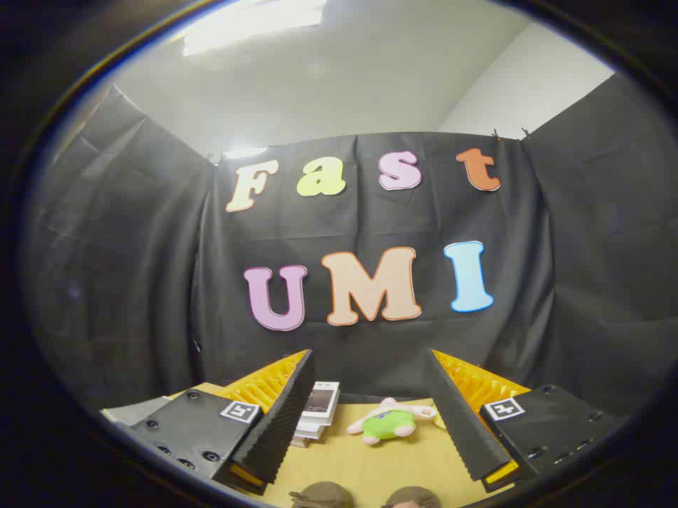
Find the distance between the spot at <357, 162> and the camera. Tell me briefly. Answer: Roughly 1.063m from the viewpoint.
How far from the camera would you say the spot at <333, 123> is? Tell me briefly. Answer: 2.103m.
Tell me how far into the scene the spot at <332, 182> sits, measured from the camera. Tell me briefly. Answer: 1.048m or so.
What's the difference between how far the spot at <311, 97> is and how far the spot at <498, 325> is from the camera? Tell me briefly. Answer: Close to 1.116m.
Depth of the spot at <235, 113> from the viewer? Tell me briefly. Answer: Roughly 1.778m.
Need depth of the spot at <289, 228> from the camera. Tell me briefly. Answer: Looks like 1.027m.
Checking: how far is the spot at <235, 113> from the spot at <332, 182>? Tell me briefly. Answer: 1.833m
